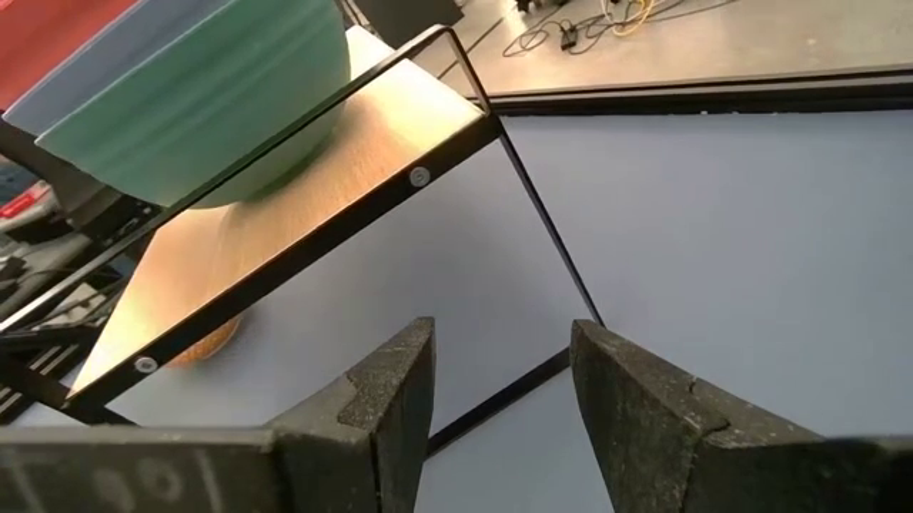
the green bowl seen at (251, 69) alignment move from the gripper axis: 9.6 centimetres left; 6.3 centimetres up.
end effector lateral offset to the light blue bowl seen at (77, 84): 14.9 centimetres left.
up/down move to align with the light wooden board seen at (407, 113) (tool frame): 4.3 centimetres up.
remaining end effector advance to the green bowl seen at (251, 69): 10.2 centimetres.
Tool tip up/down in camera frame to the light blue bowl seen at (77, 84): Up.
